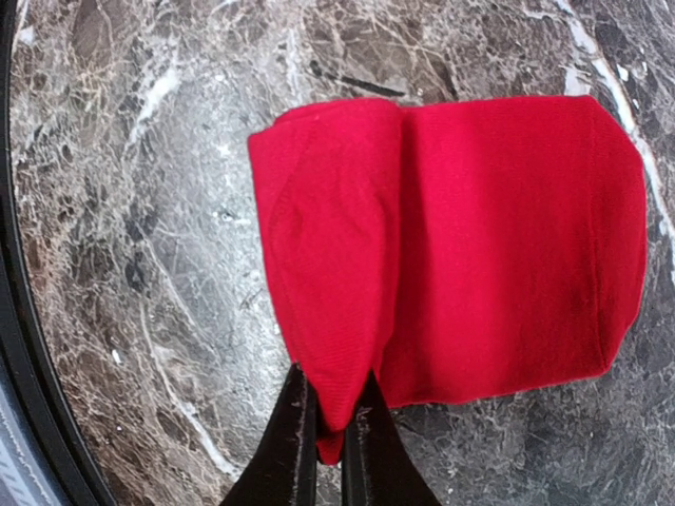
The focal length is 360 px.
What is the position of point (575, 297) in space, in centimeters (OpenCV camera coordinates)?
(6.8, 1.2, 8.2)

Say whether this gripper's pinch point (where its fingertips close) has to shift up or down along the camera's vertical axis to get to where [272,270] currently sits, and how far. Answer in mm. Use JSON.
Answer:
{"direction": "up", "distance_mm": 27}

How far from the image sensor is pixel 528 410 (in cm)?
9.3

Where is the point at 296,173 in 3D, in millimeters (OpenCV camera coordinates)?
(-6, -16, 69)

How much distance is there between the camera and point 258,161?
0.080 meters

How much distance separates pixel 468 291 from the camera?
8.6 cm

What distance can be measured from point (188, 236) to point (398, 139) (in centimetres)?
6.5

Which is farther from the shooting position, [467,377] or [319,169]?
[467,377]

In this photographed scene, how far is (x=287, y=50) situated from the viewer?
89mm

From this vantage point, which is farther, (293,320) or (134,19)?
(134,19)

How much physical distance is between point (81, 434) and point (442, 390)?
150mm

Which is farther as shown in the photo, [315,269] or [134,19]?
[134,19]

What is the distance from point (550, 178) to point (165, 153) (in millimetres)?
108

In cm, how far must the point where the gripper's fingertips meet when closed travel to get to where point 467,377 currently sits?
3.8

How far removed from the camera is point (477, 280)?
8.5cm

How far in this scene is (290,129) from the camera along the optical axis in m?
0.074

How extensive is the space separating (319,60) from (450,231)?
5.7cm

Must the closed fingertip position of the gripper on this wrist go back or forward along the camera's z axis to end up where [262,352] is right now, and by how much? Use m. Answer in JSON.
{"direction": "forward", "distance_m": 0.021}

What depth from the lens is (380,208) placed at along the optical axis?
68mm

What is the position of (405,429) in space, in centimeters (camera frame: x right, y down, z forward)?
(2.4, 5.3, 9.9)

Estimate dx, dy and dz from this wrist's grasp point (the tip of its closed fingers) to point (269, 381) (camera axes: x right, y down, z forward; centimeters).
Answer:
(-1.8, 0.8, 2.2)

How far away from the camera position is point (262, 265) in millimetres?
98

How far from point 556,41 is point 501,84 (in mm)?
25

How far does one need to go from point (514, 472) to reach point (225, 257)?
0.118 meters

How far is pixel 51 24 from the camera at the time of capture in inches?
3.88
